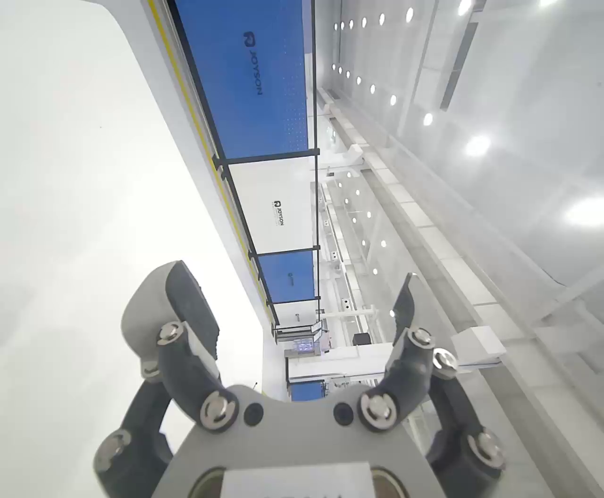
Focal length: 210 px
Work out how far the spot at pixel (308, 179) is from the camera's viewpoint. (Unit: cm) about 180.5 centimetres
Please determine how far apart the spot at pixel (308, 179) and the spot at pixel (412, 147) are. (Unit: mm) about 3877 millimetres
